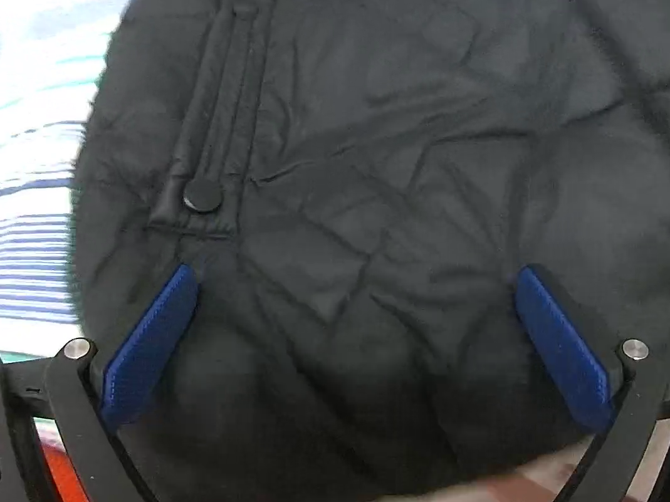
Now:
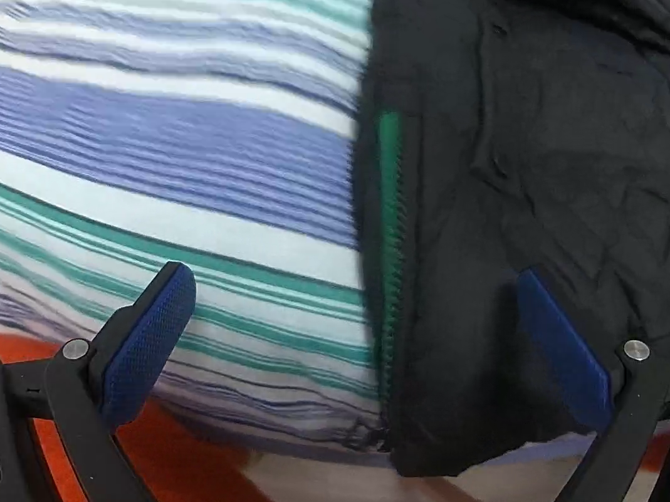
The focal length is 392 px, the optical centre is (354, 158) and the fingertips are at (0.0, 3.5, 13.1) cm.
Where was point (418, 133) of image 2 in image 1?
[85, 199]
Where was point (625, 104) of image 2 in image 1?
[435, 19]
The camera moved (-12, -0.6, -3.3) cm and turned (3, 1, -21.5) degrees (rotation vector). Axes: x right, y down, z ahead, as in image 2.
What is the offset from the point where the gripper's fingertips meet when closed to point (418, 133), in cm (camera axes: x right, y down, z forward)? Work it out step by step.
Same point in image 1: (85, 199)
Lens distortion: too large to triangulate
Depth by eye ≈ 14.8 cm
Right of the camera = (x - centre x) · depth / focal length = (418 - 354) · 14.8 / 392 = 2.4 cm
Down from the camera = (y - centre y) · depth / focal length = (133 - 158) · 14.8 / 392 = -0.9 cm
Offset = (right, down, depth) - fingertips = (2.4, -0.9, 14.8) - (0.0, 3.5, 13.1) = (2.4, -4.4, 1.7) cm
Is that point where the fingertips would close? no
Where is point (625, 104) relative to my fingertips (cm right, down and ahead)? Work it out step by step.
Same point in image 1: (435, 19)
Lens distortion: too large to triangulate
Depth by eye ≈ 19.9 cm
Right of the camera ≈ 16.9 cm
Down from the camera ≈ -3.3 cm
Offset = (right, down, depth) - fingertips = (16.9, -3.3, 19.9) - (0.0, 3.5, 13.1) = (16.9, -6.8, 6.8) cm
Is that point where the fingertips would close? no
